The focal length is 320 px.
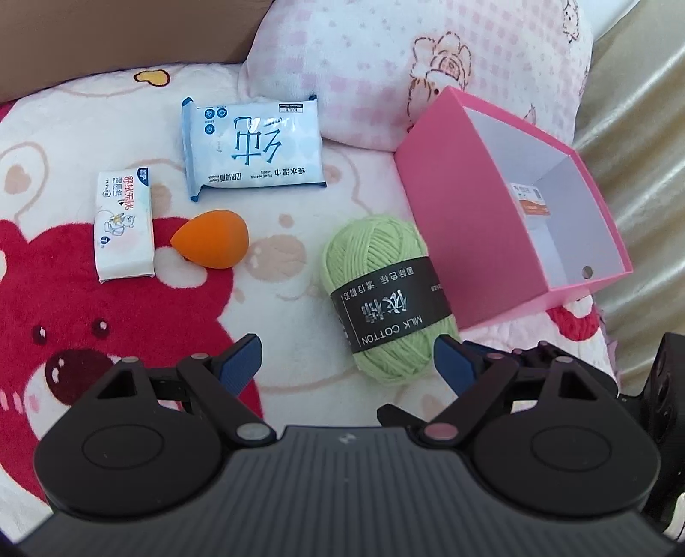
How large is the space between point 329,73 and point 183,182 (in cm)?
15.6

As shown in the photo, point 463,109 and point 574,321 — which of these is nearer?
point 463,109

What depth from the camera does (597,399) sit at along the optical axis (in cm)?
5.8

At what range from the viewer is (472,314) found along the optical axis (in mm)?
240

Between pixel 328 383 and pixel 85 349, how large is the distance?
0.17 meters

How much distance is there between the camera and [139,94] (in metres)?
0.22

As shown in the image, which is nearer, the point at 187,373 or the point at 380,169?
the point at 187,373

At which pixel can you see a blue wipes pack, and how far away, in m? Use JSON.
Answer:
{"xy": [253, 145], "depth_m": 0.232}

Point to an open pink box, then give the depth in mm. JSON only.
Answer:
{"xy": [505, 214], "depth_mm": 205}

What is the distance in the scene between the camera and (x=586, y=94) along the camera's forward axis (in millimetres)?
550

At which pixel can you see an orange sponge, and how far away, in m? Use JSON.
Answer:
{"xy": [212, 240], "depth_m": 0.192}

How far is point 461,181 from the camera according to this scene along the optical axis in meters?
0.24

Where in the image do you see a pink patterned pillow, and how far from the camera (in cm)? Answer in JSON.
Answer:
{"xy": [385, 72], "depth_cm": 26.5}

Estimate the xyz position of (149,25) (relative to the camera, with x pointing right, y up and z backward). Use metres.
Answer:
(-0.184, 0.224, -0.192)

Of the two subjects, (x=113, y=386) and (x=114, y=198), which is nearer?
(x=113, y=386)

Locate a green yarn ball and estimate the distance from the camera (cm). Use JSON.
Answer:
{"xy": [380, 295], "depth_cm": 18.5}

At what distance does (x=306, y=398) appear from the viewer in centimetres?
19.7

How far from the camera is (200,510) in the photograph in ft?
0.12

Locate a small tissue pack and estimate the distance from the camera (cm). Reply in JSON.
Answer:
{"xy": [124, 226], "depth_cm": 17.1}

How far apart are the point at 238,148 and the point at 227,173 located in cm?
2.2

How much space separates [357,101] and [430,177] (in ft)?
0.32

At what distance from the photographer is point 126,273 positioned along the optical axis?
16.6 centimetres

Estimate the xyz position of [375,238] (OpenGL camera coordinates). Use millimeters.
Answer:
(18, 16, -196)
